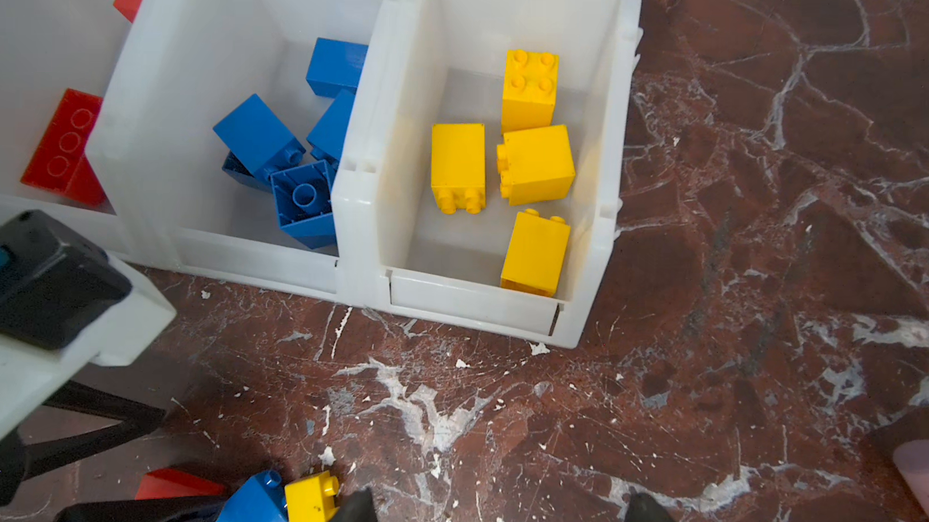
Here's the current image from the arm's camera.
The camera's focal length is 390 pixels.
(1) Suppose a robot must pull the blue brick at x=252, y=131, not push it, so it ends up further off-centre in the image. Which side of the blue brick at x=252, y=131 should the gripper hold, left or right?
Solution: left
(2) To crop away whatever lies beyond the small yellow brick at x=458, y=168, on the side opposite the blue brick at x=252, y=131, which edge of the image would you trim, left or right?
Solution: right
